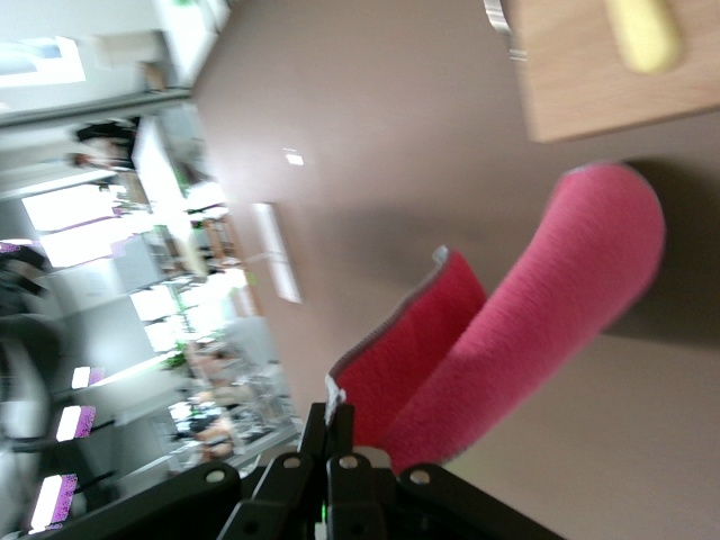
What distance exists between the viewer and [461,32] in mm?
361

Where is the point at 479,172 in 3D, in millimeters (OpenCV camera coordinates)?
(107, -91, 398)

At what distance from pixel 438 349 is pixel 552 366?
51 mm

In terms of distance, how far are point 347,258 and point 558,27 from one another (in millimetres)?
479

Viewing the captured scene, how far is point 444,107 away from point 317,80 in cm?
25.7

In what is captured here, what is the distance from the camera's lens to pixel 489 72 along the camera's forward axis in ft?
1.153

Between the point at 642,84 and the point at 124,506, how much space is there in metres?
0.309

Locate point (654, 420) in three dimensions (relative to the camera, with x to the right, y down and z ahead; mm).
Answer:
(221, 113, 328)

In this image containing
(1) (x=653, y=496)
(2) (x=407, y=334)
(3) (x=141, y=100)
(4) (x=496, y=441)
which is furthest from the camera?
(3) (x=141, y=100)

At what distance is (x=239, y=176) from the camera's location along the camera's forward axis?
3.574 ft

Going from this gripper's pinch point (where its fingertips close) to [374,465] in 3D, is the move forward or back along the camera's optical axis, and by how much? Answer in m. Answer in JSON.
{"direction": "back", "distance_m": 0.039}

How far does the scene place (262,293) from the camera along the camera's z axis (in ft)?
4.248

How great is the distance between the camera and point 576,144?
308mm

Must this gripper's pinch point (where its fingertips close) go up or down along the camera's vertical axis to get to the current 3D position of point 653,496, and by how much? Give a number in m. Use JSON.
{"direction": "down", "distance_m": 0.123}

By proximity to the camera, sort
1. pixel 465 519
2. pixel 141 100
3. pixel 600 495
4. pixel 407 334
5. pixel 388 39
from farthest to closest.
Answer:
pixel 141 100
pixel 388 39
pixel 600 495
pixel 407 334
pixel 465 519

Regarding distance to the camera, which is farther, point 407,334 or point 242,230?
point 242,230

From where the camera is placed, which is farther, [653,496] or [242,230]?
[242,230]

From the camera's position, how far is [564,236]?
8.20 inches

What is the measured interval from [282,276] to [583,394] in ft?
2.534

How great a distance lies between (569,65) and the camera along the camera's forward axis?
0.281 m

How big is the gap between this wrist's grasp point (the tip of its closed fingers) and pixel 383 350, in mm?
45

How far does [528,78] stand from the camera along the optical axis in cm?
31.0

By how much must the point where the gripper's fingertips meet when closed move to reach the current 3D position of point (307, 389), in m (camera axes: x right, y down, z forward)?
(-0.147, 0.278, 1.082)

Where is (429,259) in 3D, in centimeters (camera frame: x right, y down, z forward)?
(7.8, -1.5, 51.3)

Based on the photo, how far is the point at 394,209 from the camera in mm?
542

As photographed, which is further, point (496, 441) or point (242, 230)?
point (242, 230)

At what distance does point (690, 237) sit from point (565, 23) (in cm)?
15.6
